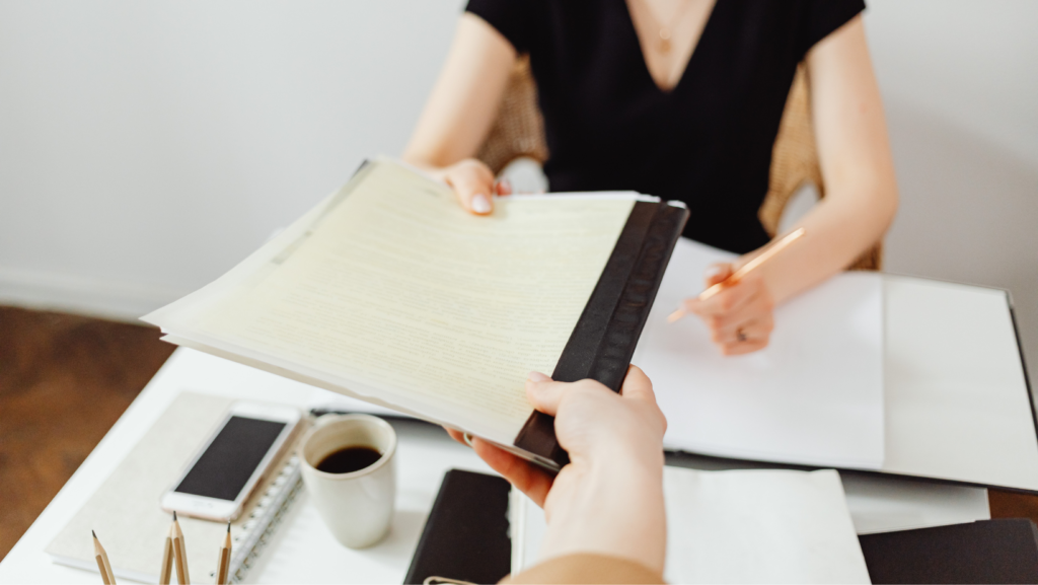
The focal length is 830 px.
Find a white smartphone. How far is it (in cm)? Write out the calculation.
Location: (231, 461)
Endpoints: (182, 514), (285, 407)
Span in pixels = sqrt((285 - 182)**2 + (514 - 407)**2) = 149 px
Actual span ~ 11.3 cm
Depth = focal length * actual span / span in pixels = 830 * 11.3 / 149 = 62.9 cm
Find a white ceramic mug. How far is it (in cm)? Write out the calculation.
Location: (356, 489)
Endpoints: (343, 415), (362, 547)
Span in pixels = sqrt((362 - 343)**2 + (547 - 415)**2) = 133 px
Actual span ~ 9.3 cm
Depth = focal length * actual span / span in pixels = 830 * 9.3 / 133 = 58.0 cm
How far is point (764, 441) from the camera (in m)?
0.63
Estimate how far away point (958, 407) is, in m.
0.68
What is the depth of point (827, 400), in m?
0.67
